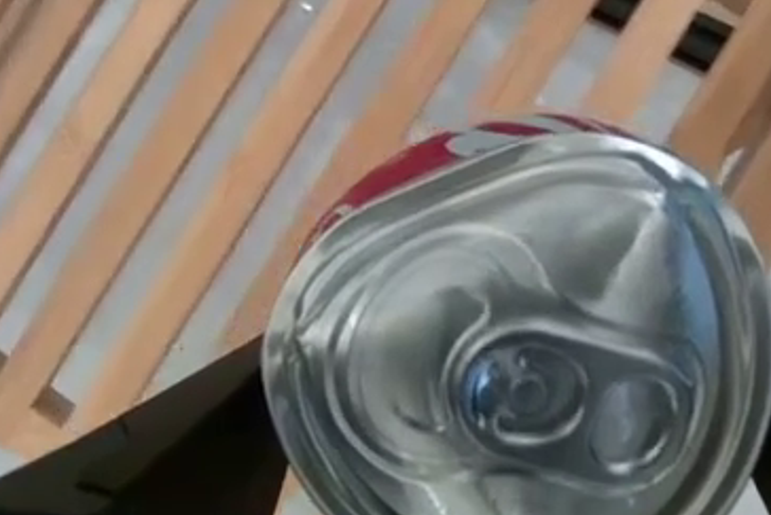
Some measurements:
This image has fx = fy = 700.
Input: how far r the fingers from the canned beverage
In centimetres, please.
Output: 2.9
